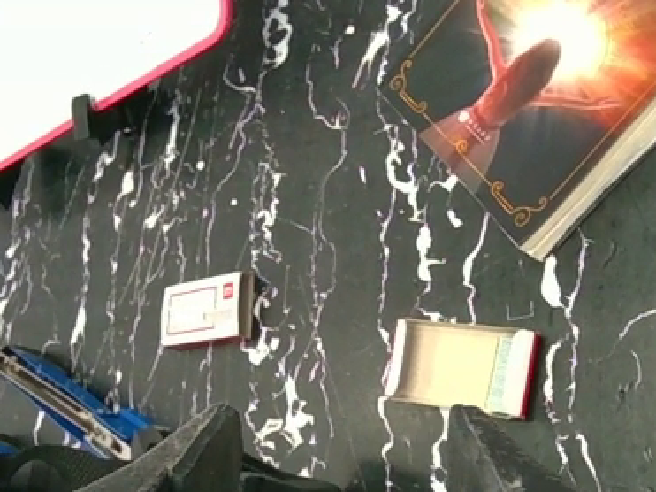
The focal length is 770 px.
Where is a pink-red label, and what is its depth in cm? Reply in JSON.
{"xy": [209, 312], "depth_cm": 46.2}
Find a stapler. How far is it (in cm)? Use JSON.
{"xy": [71, 400], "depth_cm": 51.4}
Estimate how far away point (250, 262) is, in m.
0.465
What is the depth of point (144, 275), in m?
0.528
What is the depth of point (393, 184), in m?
0.410
